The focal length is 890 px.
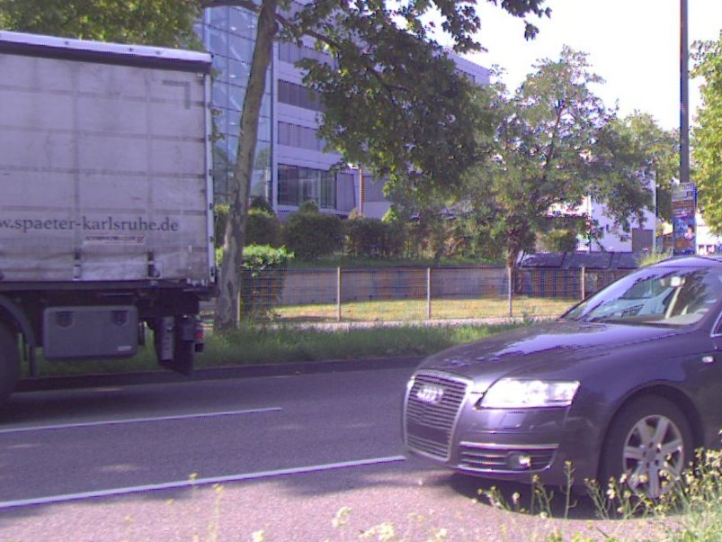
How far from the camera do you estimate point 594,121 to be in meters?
32.1

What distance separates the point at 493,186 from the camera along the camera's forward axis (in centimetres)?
3692

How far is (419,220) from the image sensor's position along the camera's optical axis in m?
34.6

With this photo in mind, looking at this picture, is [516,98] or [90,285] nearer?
[90,285]

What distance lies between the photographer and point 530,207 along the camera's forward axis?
34257mm

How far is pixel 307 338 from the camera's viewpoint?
13.3 metres

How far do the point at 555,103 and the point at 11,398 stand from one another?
25.9 metres

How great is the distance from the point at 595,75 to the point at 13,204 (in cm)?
2563

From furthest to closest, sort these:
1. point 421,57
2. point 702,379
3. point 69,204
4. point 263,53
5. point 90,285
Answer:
point 421,57 > point 263,53 > point 90,285 > point 69,204 > point 702,379

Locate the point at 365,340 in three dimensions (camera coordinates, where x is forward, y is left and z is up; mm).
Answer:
(13437, -99, -991)

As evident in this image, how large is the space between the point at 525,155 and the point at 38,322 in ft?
79.8

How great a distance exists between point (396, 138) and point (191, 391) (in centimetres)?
922

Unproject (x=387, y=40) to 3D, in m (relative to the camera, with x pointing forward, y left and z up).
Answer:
(15.93, -0.49, 3.96)

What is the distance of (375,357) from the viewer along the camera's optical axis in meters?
13.1

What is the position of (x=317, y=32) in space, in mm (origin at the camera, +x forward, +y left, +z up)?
(15322, 704, 3913)

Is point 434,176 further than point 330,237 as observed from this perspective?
No

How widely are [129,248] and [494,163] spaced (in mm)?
23886

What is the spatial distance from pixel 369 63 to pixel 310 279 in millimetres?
16280

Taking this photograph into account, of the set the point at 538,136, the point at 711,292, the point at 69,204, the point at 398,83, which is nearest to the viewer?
the point at 711,292

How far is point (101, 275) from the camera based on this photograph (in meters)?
9.08

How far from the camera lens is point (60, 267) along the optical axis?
8876 mm

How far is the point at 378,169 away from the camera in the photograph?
61.2ft

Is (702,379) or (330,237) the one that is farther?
(330,237)
